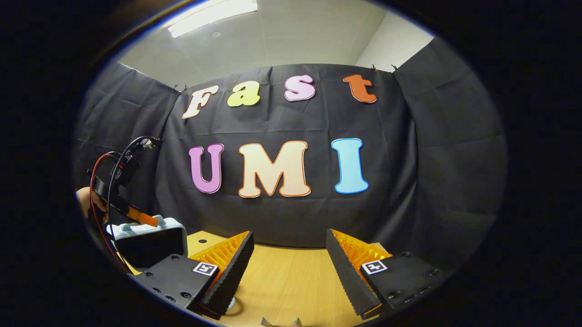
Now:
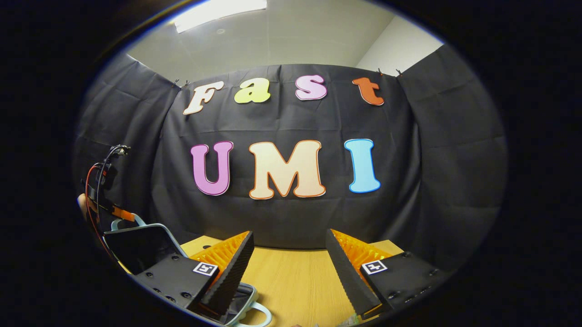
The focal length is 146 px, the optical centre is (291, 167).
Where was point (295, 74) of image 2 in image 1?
[285, 75]
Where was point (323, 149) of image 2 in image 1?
[309, 149]
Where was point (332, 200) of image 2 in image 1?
[317, 200]
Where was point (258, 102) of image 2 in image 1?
[248, 105]
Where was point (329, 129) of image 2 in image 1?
[317, 129]
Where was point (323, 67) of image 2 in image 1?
[313, 67]
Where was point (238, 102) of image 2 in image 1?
[230, 105]
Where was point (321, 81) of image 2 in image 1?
[310, 81]
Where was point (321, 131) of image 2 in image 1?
[308, 132]
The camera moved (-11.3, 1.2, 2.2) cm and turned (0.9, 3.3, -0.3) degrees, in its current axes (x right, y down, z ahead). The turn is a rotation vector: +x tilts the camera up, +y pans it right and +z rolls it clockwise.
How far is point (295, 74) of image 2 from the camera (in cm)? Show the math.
Same point in image 1: (285, 75)
Lens distortion: too large to triangulate
Depth ≈ 82.1 cm
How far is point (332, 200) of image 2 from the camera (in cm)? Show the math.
Same point in image 1: (317, 200)
Lens distortion: too large to triangulate
Depth ≈ 67.8 cm
